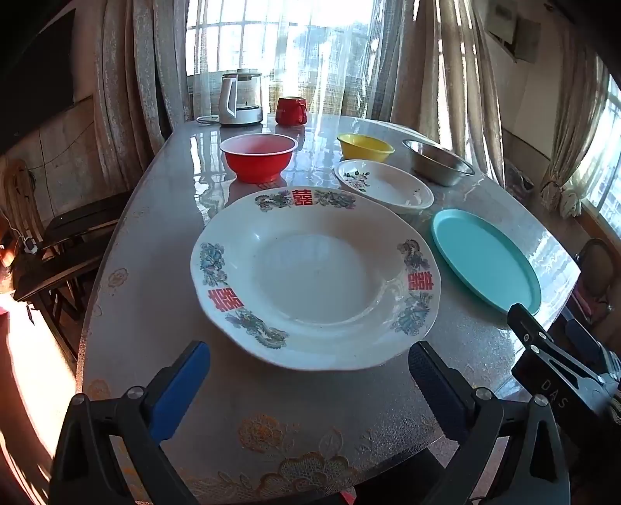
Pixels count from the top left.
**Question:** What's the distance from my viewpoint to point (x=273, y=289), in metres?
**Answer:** 0.186 m or so.

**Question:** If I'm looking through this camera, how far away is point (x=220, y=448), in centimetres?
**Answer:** Maybe 10.6 cm.

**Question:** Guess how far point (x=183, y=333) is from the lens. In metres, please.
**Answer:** The depth is 0.156 m.

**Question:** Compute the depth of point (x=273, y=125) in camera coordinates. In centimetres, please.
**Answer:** It's roughly 57.6 cm from the lens.

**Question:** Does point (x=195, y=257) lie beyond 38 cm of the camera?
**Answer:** No.

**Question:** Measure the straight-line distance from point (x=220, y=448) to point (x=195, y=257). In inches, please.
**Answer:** roughly 5.2 in

